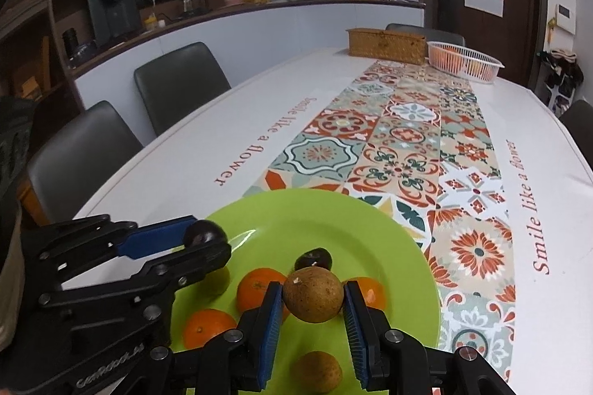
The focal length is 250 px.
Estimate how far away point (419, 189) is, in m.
0.256
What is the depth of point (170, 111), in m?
0.766
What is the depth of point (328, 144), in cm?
32.9
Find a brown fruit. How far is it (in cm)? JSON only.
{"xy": [312, 293], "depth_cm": 10.4}
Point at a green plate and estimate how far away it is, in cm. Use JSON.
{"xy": [271, 227], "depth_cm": 22.3}
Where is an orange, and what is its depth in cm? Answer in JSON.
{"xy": [207, 323], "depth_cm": 13.9}
